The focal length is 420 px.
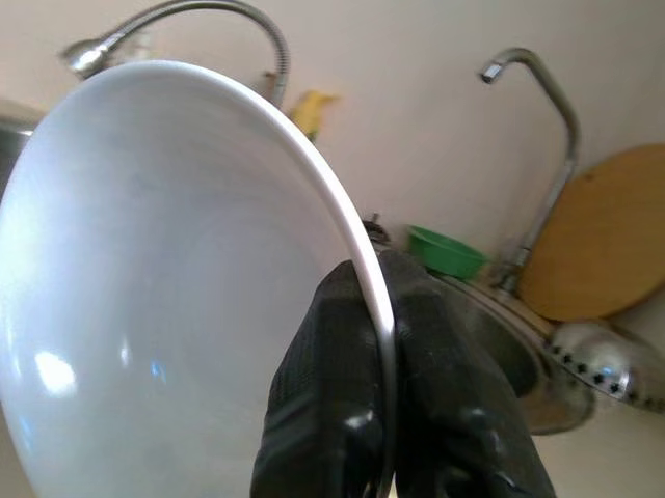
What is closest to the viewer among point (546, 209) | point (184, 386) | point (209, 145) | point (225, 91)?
point (225, 91)

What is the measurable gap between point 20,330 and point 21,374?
0.55 inches

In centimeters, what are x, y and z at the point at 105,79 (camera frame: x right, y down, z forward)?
(-5.6, -4.2, 10.5)

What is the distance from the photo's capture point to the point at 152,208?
140mm

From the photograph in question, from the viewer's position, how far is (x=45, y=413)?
0.450 feet

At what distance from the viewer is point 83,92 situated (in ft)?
0.360

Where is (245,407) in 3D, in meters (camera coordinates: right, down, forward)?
(-0.028, 0.053, 0.139)

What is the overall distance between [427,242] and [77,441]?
1.906 ft

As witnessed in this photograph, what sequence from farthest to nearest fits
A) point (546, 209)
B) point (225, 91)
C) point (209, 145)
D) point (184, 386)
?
point (546, 209) → point (184, 386) → point (209, 145) → point (225, 91)

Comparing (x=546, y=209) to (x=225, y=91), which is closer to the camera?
(x=225, y=91)

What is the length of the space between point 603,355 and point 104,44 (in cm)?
65.7

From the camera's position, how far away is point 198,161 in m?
0.126

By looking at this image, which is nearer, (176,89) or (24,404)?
(176,89)

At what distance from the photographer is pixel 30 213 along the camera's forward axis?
0.132 metres

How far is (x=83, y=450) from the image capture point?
13.7 centimetres

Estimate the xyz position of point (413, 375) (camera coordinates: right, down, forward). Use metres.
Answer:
(0.012, 0.019, 0.060)

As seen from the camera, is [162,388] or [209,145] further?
[162,388]

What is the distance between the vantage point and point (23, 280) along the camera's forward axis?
0.138 meters

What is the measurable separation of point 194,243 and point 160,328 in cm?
3.5

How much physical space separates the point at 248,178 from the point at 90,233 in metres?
0.063

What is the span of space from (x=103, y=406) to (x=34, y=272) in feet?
0.166

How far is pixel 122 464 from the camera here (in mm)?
137

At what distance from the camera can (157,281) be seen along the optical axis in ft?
0.488
